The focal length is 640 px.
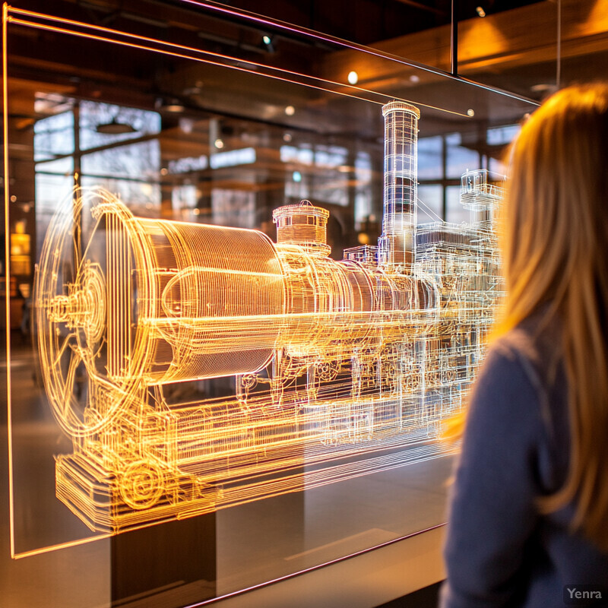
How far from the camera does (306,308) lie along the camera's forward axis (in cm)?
225

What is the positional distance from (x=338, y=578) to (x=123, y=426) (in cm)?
110

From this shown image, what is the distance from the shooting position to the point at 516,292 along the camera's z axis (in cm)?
92

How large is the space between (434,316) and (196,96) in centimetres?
134

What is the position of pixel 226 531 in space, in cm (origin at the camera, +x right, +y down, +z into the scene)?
(-26, 77, 217)

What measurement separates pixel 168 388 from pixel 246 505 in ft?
1.75

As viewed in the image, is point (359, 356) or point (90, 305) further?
point (359, 356)

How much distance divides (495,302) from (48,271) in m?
2.07

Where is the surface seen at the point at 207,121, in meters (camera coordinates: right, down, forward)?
(-0.32, -0.61, 2.14)

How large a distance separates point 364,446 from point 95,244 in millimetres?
1305

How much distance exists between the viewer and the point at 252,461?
2180 millimetres

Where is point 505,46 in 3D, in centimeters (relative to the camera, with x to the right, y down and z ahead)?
(96, -123, 306)

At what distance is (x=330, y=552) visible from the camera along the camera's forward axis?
2.47 m

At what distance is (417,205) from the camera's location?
271 centimetres

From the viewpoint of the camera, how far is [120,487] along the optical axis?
190cm

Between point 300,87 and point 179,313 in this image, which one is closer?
point 179,313

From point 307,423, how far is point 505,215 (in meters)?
1.48

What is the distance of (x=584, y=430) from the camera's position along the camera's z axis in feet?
2.76

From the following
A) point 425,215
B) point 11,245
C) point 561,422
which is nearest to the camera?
point 561,422

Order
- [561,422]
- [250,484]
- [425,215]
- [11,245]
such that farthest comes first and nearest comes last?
[425,215] > [250,484] > [11,245] > [561,422]

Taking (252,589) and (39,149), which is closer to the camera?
(39,149)

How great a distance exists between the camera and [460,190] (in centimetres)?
291

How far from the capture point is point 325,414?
2375 millimetres
